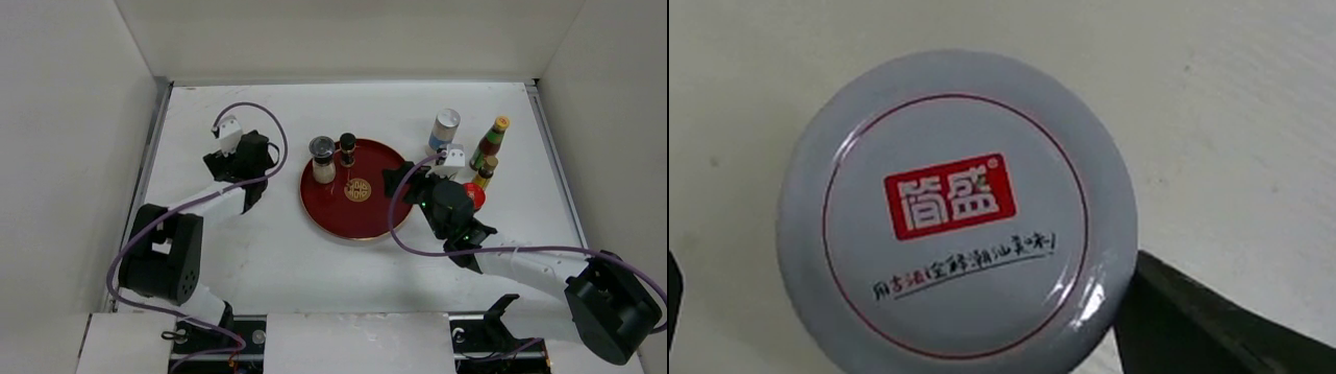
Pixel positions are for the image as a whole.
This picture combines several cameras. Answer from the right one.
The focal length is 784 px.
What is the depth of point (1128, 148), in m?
0.232
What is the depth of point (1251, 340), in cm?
9.6
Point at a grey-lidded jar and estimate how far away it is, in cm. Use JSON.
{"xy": [956, 225], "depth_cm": 13.1}
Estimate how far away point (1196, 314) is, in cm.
10.7
